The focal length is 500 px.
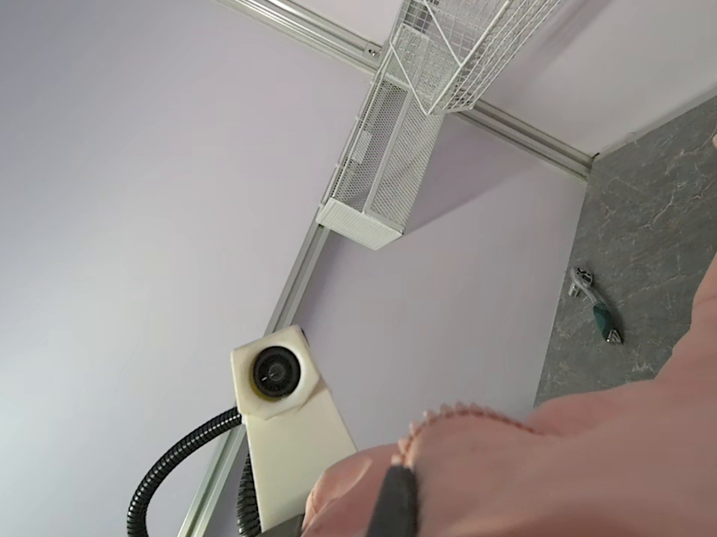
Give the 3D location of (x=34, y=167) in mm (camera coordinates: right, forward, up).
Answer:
(-427, 714, 132)

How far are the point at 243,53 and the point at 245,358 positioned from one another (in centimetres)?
66.6

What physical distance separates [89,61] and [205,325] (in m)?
0.393

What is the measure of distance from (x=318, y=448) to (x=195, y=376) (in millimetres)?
531

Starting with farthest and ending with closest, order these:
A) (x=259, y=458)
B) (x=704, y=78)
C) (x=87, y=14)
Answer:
(x=87, y=14) → (x=704, y=78) → (x=259, y=458)

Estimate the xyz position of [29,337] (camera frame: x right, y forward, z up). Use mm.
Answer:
(-404, 692, -74)

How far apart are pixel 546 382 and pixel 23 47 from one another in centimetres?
85.7

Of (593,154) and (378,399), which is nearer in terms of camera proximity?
(378,399)

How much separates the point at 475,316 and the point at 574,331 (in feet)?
0.506

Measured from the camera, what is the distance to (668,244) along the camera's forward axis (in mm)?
551

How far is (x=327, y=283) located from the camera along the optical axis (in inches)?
30.00

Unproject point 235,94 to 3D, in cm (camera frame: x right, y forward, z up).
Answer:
(-18.1, 76.2, 25.0)

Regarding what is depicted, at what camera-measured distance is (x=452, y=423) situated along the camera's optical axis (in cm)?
10.5

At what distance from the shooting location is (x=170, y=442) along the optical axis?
698 mm

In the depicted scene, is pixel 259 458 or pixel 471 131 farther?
pixel 471 131

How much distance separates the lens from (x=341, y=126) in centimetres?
77.9

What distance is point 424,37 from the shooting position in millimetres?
645

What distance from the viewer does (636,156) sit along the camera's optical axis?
67.4 cm

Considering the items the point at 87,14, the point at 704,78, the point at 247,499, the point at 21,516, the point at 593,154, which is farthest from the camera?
the point at 593,154

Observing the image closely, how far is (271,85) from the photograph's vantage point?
772mm

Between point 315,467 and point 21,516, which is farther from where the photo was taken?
point 21,516

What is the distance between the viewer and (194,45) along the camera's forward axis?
0.763 m

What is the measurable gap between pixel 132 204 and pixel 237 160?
0.149 m
